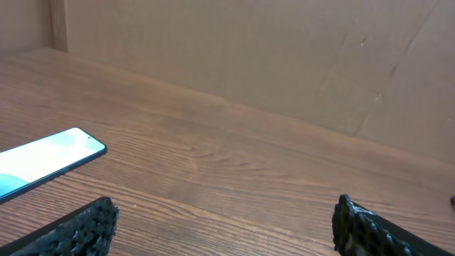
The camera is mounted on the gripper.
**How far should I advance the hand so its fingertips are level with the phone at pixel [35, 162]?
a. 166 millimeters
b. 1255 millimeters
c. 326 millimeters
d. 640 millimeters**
a.

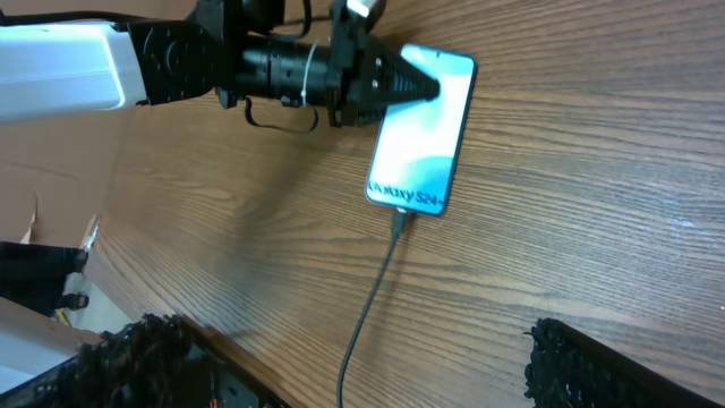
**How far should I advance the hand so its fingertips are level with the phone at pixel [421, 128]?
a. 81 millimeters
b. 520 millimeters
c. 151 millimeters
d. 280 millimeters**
d.

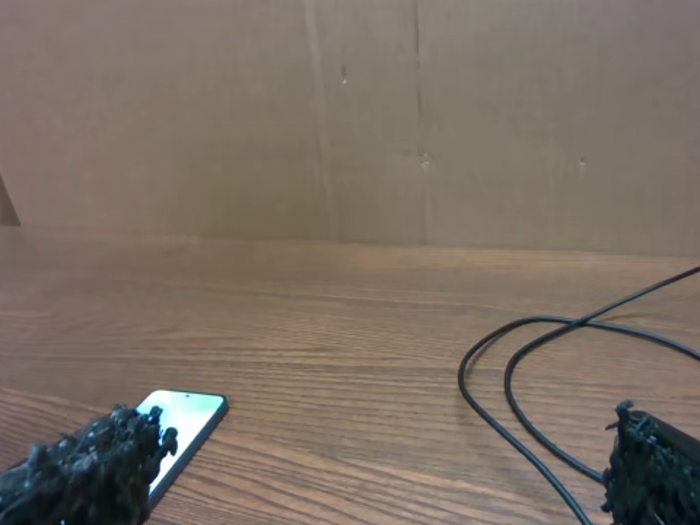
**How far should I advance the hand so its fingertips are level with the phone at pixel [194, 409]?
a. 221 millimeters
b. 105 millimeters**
a.

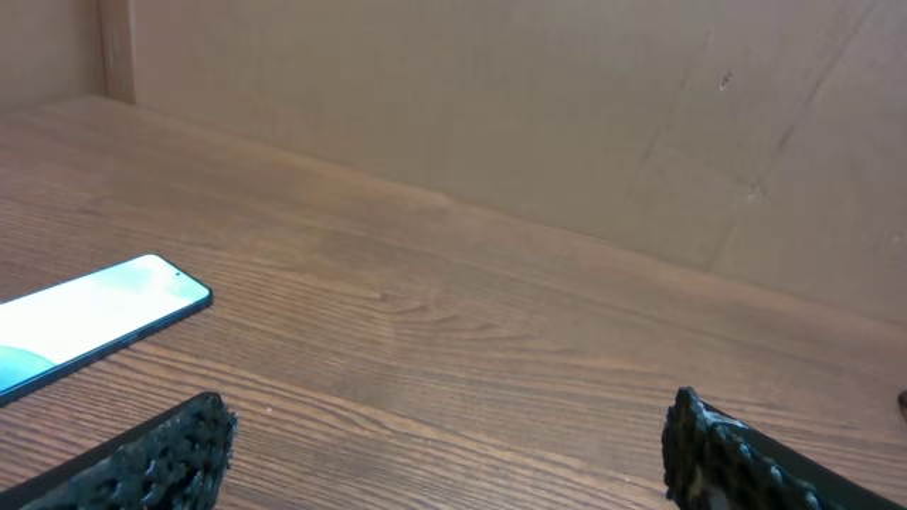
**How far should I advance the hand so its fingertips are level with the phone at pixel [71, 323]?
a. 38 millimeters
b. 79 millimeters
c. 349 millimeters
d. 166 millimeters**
d.

